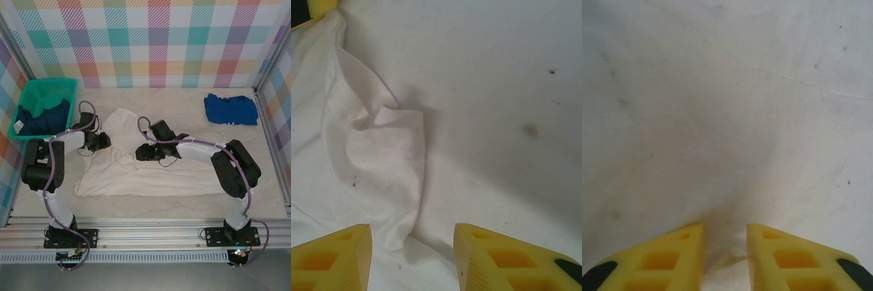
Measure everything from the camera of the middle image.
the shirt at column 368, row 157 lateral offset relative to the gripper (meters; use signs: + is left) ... 0.028
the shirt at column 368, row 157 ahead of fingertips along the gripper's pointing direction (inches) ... 2.8
